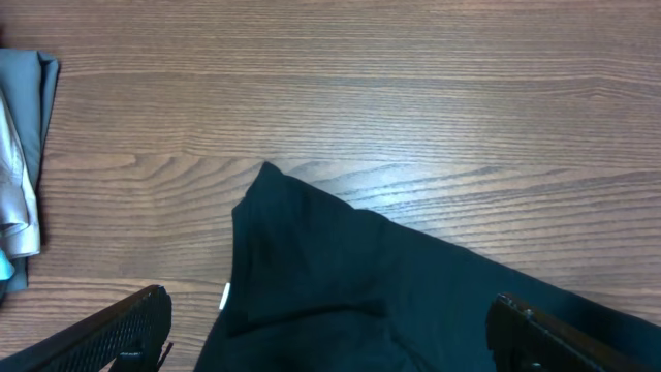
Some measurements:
Give the along-axis distance from the fingertip plane to the dark fabric seen at <362, 296>. No need to be exact.
=> about 17 cm
Which direction and how far sideways to align the fingertips with the dark fabric seen at <362, 296>? No need to be exact.
=> 3 cm right
